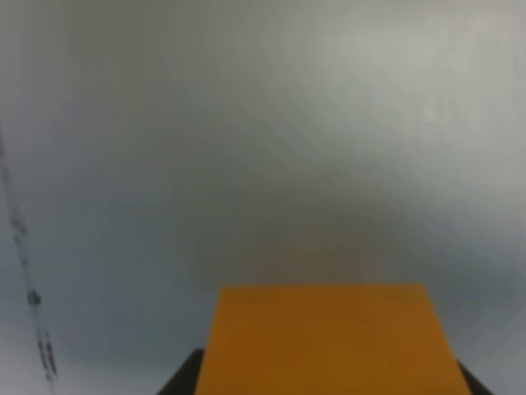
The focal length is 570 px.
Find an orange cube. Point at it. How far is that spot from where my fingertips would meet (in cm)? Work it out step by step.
Where the fingertips would meet: pixel (324, 371), depth ≈ 12.4 cm
Orange cube: pixel (339, 369), depth ≈ 9.2 cm
Forward = object depth - fingertip depth = 9.2 - 12.4 = -3.2 cm
Right of the fingertips ≈ 0.2 cm
Down from the fingertips ≈ -0.8 cm
Straight-line distance = √(forward² + right² + down²) = √((-3.2)² + 0.2² + (-0.8)²) = 3.3 cm
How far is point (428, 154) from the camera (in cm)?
12.9
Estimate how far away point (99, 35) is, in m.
0.12
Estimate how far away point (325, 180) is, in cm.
13.0
